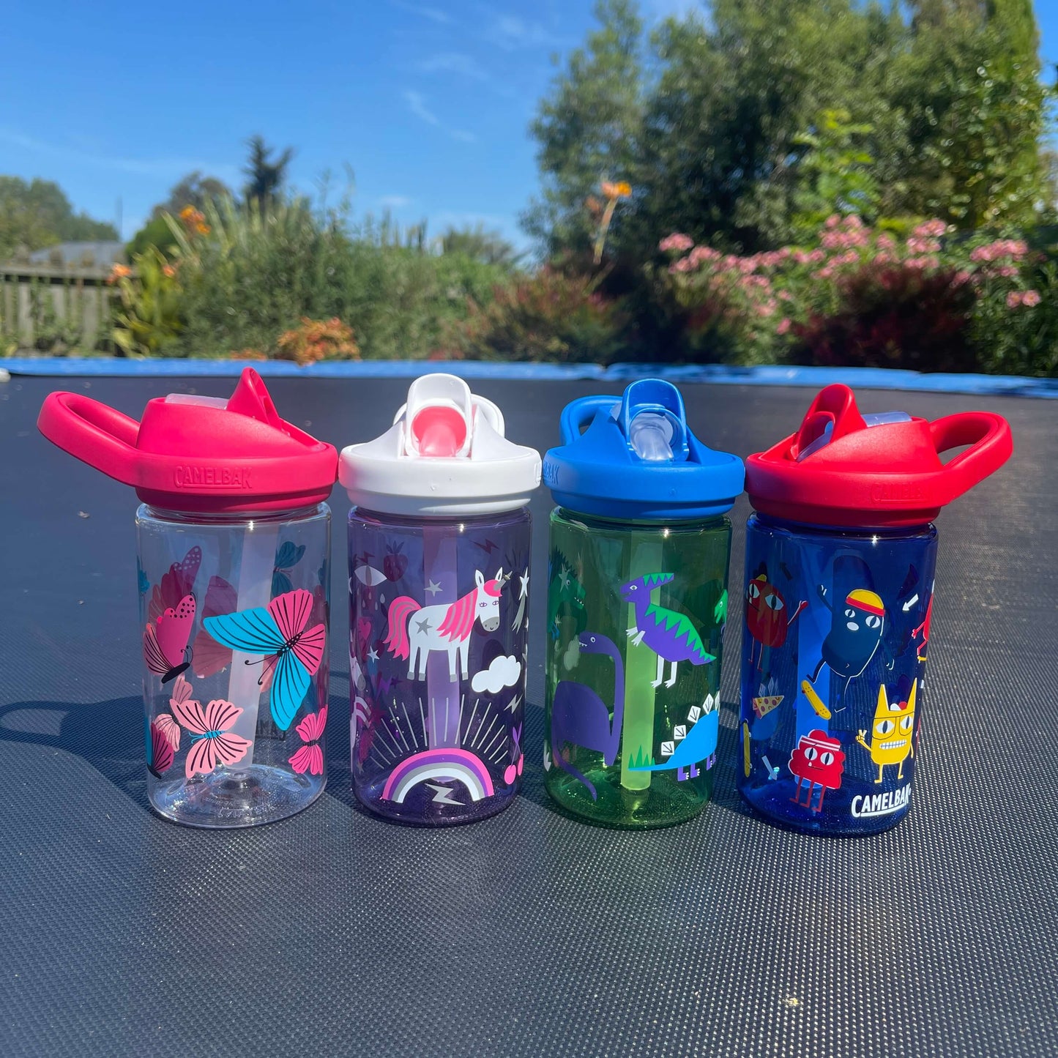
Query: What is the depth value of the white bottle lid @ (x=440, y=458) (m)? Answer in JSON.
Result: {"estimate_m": 0.47}
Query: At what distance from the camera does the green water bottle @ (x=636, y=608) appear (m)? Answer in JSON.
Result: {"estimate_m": 0.48}
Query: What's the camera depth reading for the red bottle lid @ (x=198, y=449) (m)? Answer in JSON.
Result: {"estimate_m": 0.46}
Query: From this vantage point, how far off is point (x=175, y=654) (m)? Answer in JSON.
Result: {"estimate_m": 0.49}
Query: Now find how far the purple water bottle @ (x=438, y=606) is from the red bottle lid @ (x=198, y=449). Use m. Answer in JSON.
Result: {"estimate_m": 0.10}
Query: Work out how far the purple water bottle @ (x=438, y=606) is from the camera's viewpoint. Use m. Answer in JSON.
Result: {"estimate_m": 0.48}
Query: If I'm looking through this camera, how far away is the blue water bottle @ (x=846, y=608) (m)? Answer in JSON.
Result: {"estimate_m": 0.49}
